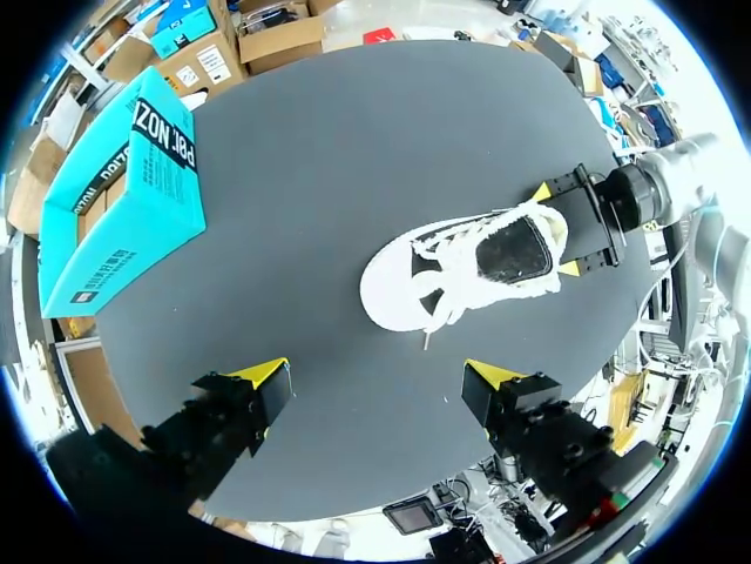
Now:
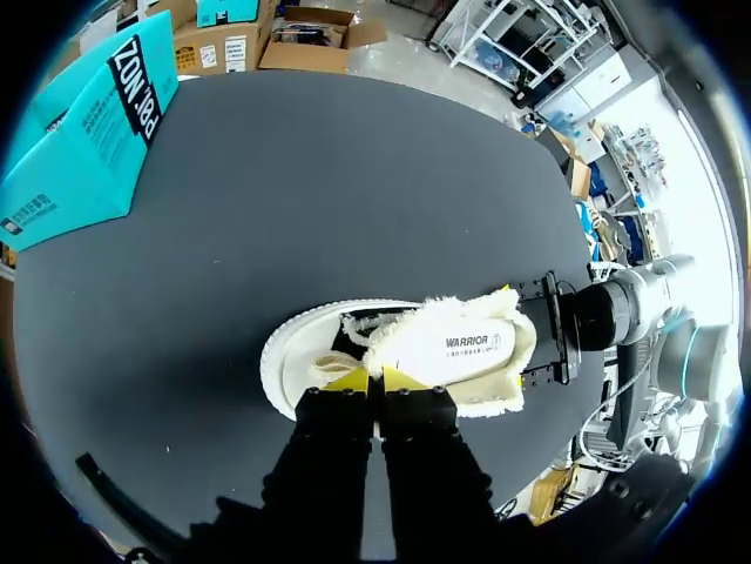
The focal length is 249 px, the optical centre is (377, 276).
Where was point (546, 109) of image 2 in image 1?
[536, 10]
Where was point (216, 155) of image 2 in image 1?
[264, 155]
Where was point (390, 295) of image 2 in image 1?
[440, 218]
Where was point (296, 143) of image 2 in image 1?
[326, 123]
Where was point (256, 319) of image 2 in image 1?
[346, 263]
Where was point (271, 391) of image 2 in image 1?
[372, 310]
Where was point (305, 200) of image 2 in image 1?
[353, 165]
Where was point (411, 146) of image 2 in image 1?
[420, 94]
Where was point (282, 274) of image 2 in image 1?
[355, 224]
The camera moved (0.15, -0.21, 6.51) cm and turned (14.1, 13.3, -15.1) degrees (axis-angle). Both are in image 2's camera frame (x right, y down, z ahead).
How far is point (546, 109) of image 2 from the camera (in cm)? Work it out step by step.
Same point in image 1: (536, 10)
Lens distortion: too large to triangulate
Depth by eye ≈ 230.7 cm
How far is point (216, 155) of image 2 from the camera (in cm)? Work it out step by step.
Same point in image 1: (264, 155)
Lens distortion: too large to triangulate
Depth by eye ≈ 19.7 cm
